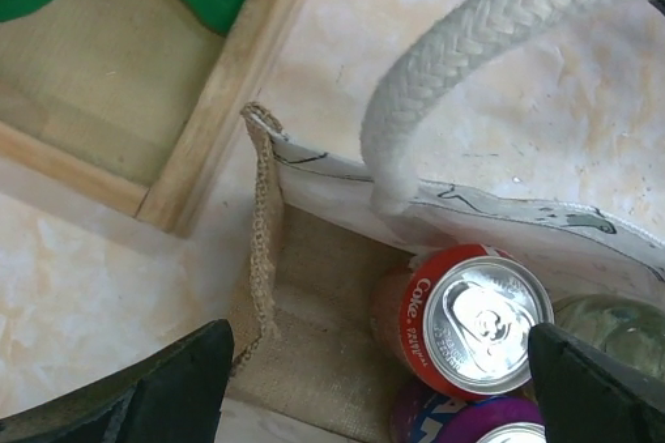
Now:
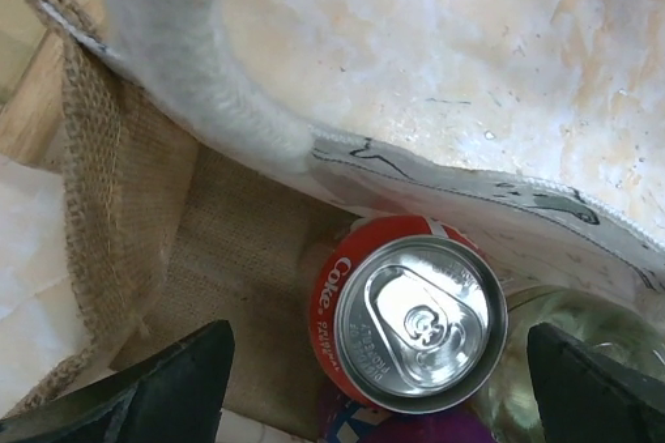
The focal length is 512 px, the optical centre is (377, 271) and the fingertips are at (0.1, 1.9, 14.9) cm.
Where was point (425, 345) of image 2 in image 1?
[492, 340]
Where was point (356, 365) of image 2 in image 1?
[441, 359]
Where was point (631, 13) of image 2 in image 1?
[624, 70]
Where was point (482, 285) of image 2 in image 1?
[531, 292]
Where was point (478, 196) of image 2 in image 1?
[525, 221]
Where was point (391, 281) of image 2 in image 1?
[462, 293]
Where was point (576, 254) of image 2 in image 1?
[601, 263]
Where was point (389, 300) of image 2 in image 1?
[462, 307]
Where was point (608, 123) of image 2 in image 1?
[615, 161]
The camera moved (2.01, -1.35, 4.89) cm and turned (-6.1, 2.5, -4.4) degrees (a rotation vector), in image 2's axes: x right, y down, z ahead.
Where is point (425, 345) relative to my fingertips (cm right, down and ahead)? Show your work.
Same point in image 1: (492, 340)
Lens distortion: small
Corrected for the turn = (492, 340) rotated by (6.1, -2.5, 4.4) degrees = (464, 292)
Parallax in y = 292 − 345 = -53 px
Pixels from centre = 292 − 271 = 21 px
Depth = (focal length × move down − pixels from centre × move ahead) / parallax = (512 × (-1.35) − 21 × 4.89) / (-53) = (-691.2 − 102.69) / (-53) = -793.89 / (-53) = 15.0 cm
Right of the camera = (x − centre x) × depth / focal length = (425 − 377) × 15.0 / 512 = 1.4 cm
Down from the camera = (y − centre y) × depth / focal length = (345 − 271) × 15.0 / 512 = 2.2 cm
Offset = (right, down, depth) − fingertips = (1.4, 2.2, 15.0) − (0.1, 1.9, 14.9) = (1.3, 0.3, 0.1) cm
Between the fingers? yes
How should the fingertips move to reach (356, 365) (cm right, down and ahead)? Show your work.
Same point in image 1: (441, 359)
Lens distortion: small
Corrected for the turn = (441, 359) rotated by (6.1, -2.5, 4.4) degrees = (413, 307)
Parallax in y = 307 − 365 = -58 px
Pixels from centre = 307 − 271 = 36 px
Depth = (focal length × move down − pixels from centre × move ahead) / parallax = (512 × (-1.35) − 36 × 4.89) / (-58) = (-691.2 − 176.04) / (-58) = -867.24 / (-58) = 15.0 cm
Right of the camera = (x − centre x) × depth / focal length = (356 − 377) × 15.0 / 512 = -0.6 cm
Down from the camera = (y − centre y) × depth / focal length = (365 − 271) × 15.0 / 512 = 2.8 cm
Offset = (right, down, depth) − fingertips = (-0.6, 2.8, 15.0) − (0.1, 1.9, 14.9) = (-0.7, 0.9, 0.1) cm
Between the fingers? yes
